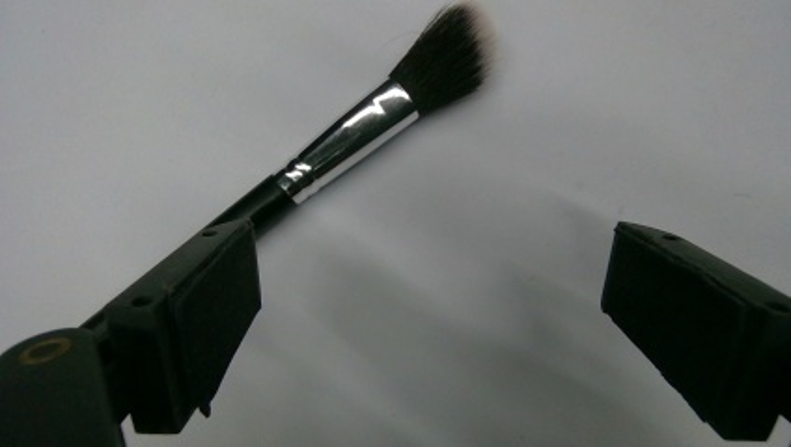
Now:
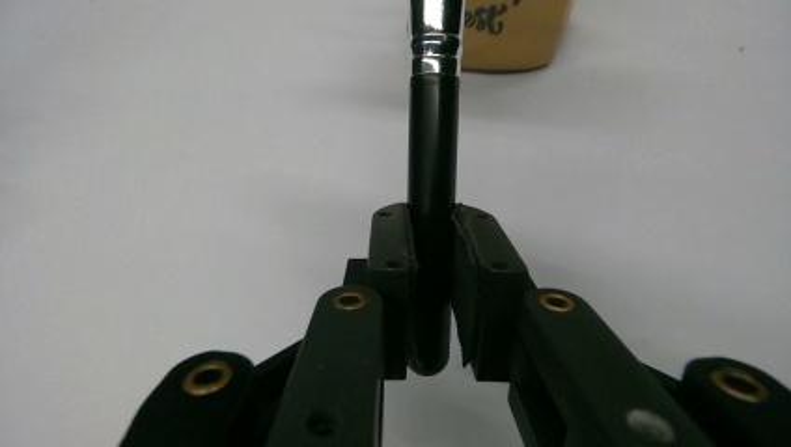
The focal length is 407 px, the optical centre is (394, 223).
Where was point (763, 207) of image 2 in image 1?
[746, 66]
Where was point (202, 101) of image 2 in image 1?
out of view
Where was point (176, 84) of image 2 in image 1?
out of view
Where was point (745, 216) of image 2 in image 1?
[723, 73]
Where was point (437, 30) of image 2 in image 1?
moved
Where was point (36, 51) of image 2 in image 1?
out of view
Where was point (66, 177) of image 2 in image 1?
out of view
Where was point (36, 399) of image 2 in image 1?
out of view
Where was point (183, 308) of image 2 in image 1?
[92, 87]
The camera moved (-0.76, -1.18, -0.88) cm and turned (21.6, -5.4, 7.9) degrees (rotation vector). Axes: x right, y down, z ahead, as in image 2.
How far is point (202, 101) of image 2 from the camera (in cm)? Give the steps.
Match in image 1: out of view, so can't triangulate
Depth ~ 24.3 cm
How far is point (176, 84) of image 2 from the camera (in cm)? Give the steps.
Match in image 1: out of view, so can't triangulate
Depth ~ 25.9 cm
